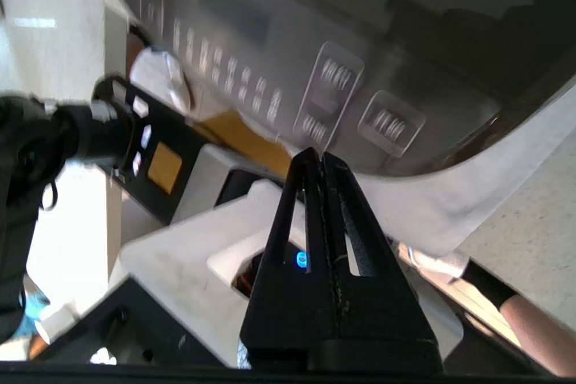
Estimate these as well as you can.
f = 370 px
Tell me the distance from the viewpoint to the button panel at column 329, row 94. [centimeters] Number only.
15.3

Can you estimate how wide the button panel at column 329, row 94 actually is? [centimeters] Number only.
1.9

